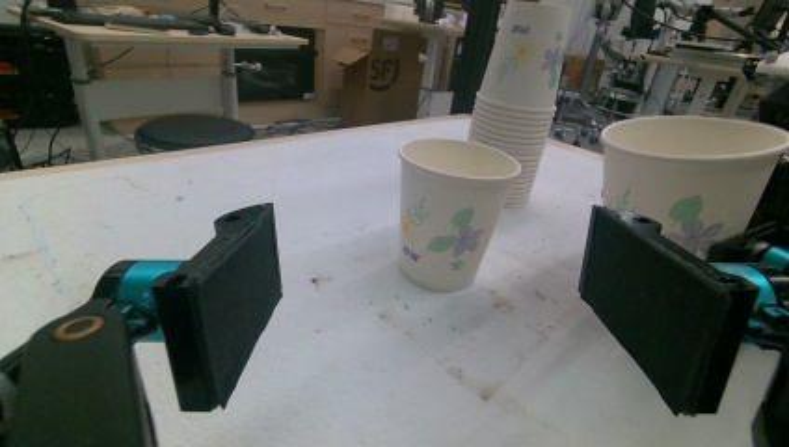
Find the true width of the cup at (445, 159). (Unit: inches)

Approximately 2.2 inches.

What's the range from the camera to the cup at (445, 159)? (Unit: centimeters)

Approximately 27.4 centimeters.

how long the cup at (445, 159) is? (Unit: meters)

Approximately 0.098 meters.

